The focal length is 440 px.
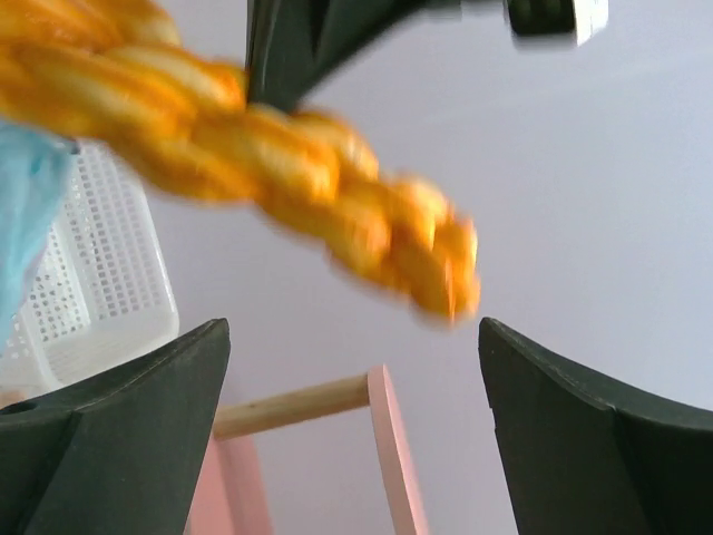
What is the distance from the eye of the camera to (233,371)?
0.629m

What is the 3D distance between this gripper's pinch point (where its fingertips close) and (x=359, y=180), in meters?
0.059

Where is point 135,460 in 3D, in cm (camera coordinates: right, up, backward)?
(-4.5, -3.8, -8.7)

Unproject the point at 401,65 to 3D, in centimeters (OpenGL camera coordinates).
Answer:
(6.5, 30.1, -63.4)

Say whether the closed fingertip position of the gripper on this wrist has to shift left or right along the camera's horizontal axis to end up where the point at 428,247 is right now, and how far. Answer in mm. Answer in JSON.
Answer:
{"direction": "right", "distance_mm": 31}

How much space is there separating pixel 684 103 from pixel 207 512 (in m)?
0.780

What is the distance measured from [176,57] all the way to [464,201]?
52.4cm

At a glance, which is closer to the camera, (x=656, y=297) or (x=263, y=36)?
(x=263, y=36)

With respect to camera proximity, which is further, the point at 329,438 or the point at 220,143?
the point at 329,438

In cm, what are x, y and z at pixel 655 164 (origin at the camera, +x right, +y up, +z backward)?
(42.5, 15.3, -61.5)

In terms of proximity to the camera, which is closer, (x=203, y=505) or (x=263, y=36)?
(x=263, y=36)

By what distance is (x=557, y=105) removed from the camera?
622 millimetres

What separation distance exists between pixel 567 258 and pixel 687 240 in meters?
0.172

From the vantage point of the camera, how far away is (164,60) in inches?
5.65

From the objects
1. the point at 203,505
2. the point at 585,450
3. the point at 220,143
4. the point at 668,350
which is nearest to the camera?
the point at 585,450

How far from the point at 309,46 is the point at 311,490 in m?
0.601

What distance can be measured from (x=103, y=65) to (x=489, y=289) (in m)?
0.559

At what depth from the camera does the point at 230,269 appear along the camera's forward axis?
2.091ft

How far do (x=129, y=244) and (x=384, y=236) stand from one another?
1.650 feet

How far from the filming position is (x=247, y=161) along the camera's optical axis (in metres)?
0.154

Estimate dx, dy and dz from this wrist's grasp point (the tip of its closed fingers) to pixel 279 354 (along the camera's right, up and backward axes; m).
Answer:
(-0.111, -0.100, -0.481)

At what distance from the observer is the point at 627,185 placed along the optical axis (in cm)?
61.5

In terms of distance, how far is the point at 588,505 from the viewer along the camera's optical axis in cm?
7.8

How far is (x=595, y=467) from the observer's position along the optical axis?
3.00 inches

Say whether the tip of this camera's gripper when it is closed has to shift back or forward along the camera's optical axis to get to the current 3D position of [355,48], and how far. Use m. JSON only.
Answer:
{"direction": "forward", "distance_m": 0.029}

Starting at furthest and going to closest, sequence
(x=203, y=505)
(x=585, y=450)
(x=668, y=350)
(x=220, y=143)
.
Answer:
(x=668, y=350), (x=203, y=505), (x=220, y=143), (x=585, y=450)

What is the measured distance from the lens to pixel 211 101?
0.501ft
